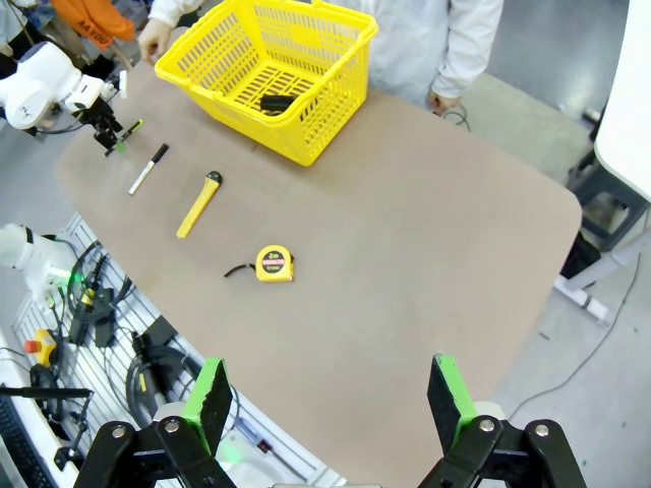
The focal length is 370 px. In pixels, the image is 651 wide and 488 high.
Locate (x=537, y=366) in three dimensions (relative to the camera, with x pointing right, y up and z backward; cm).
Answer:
(85.3, -45.9, -127.5)

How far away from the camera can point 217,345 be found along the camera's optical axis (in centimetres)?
58.9

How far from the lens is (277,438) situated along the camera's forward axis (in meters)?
0.651

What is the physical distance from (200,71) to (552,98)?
1821mm

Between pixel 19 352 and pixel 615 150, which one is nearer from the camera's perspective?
pixel 615 150

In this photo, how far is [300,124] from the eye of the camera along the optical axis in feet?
1.717

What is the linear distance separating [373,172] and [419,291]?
22.0 cm

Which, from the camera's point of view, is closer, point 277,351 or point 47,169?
point 277,351

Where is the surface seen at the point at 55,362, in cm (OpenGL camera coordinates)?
(-72.9, -29.7, -78.2)

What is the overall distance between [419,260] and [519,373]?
3.488 ft

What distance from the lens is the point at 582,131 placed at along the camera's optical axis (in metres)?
1.527

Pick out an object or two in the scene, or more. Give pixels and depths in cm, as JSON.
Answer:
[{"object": "basket", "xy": [335, 42], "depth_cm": 59.5}]

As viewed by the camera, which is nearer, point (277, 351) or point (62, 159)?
point (277, 351)

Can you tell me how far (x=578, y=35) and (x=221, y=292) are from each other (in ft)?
8.520

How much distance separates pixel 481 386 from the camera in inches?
19.09

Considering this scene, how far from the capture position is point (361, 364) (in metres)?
0.533

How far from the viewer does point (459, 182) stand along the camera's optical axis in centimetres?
58.9

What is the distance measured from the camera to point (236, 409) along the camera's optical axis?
2.249 feet
